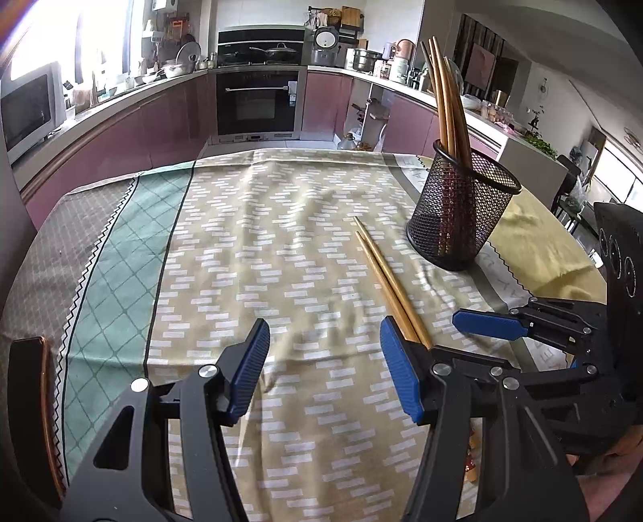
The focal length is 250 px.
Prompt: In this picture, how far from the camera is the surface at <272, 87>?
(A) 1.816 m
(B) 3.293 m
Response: A

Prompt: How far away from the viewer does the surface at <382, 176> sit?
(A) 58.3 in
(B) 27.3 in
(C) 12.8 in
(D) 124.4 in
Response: C

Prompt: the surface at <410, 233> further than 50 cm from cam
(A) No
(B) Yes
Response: A

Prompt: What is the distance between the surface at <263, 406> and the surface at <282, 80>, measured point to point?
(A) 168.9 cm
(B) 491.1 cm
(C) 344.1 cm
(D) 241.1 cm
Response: D

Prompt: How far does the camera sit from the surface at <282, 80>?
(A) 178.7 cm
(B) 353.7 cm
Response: A

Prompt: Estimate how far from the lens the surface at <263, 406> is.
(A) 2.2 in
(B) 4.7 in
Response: B

